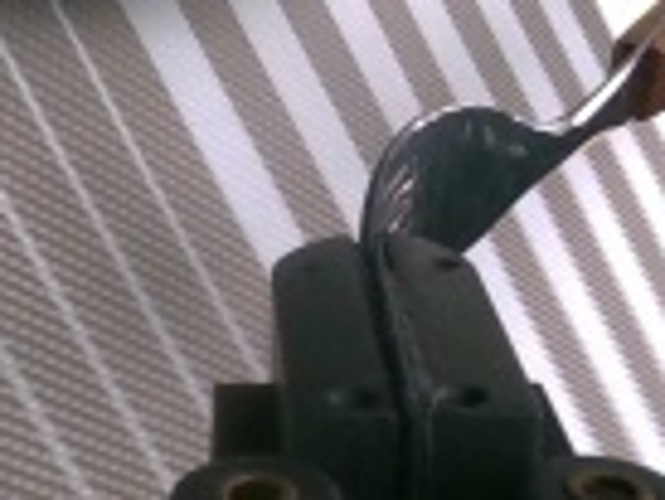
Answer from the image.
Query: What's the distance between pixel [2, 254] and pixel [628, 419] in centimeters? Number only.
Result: 15.7
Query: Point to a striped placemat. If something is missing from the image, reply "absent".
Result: [46, 245]
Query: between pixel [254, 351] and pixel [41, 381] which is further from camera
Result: pixel [254, 351]
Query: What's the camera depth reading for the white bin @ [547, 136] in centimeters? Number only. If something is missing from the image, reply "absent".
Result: absent
